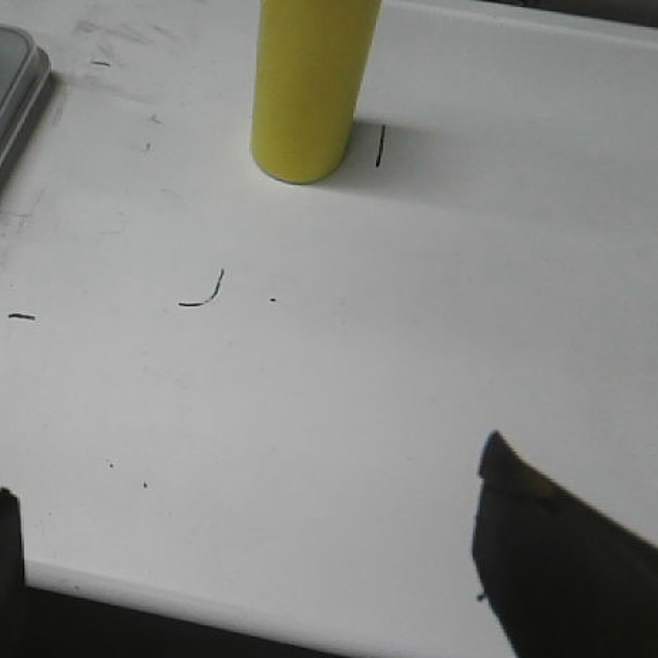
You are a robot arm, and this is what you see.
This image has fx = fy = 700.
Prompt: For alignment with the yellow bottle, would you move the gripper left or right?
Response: right

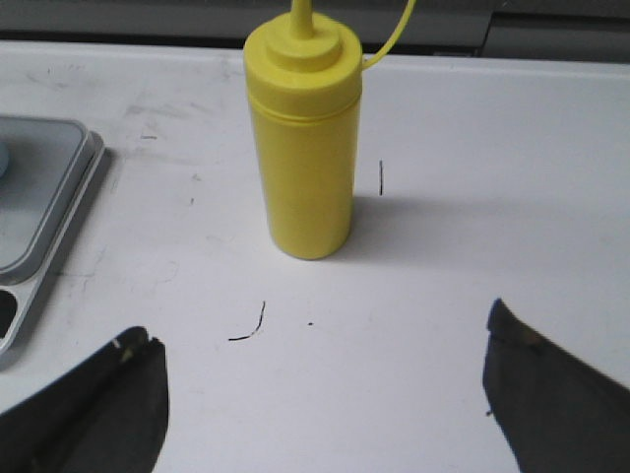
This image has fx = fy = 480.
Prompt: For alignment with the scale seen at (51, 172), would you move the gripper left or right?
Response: left

